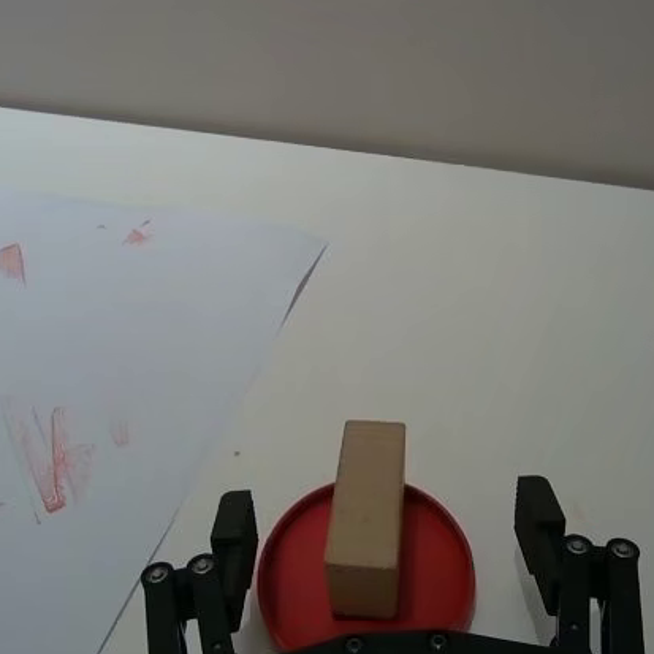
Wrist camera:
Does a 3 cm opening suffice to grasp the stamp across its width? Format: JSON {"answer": true}
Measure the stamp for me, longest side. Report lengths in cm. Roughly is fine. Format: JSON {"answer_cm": 5}
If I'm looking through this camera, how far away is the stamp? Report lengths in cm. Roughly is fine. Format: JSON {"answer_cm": 16}
